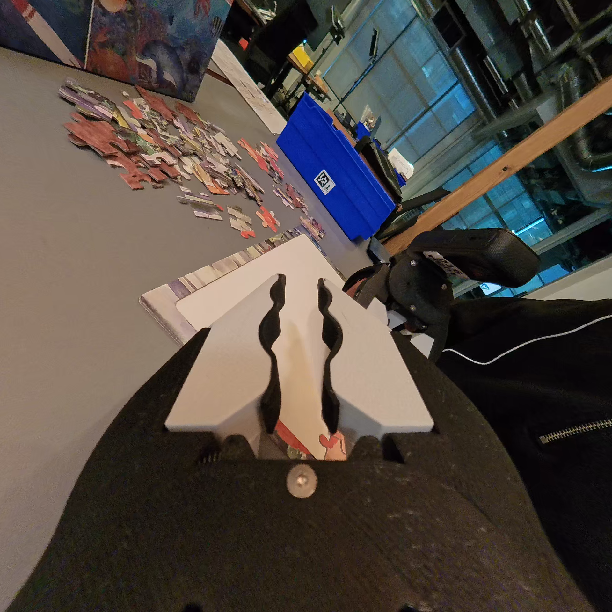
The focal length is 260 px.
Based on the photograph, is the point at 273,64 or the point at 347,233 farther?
the point at 273,64

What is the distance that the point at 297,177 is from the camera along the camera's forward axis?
20.66 inches

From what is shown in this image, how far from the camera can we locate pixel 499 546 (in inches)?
1.66

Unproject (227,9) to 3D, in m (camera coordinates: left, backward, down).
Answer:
(0.089, -0.288, -0.333)

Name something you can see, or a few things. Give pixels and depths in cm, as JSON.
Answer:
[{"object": "blue bin", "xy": [334, 185], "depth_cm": 53.3}, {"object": "puzzle box", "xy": [132, 46], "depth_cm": 24.0}, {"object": "grey counter", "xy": [83, 265], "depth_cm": 14.0}]

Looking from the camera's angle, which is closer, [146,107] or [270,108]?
[146,107]

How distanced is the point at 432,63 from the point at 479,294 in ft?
14.825

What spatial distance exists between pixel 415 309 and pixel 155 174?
254 mm

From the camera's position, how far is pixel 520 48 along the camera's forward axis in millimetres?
3389

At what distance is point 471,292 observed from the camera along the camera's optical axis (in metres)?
4.127

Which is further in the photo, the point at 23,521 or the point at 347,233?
the point at 347,233

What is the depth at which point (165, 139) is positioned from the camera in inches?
9.65

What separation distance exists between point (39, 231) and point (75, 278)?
0.100 feet

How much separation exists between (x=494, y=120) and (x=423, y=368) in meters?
6.240

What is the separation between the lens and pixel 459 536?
1.70 inches

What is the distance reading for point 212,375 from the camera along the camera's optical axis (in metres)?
0.077

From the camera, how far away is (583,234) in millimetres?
3535

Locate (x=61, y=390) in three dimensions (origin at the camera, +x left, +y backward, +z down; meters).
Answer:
(0.103, -0.108, 0.036)
